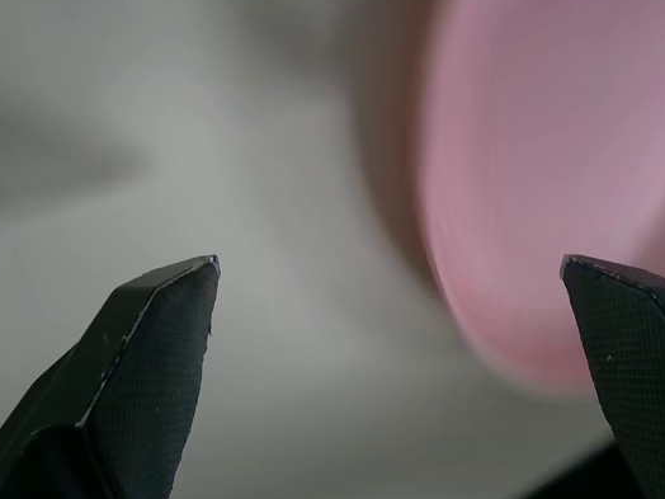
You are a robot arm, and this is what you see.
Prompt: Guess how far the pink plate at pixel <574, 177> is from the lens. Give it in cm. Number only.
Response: 16.0

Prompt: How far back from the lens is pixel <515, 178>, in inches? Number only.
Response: 5.7

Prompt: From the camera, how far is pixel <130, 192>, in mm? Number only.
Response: 104

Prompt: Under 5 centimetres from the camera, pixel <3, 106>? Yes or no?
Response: no

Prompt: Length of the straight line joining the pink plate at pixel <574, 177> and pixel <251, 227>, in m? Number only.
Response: 0.108

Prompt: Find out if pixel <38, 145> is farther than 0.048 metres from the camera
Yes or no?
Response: yes

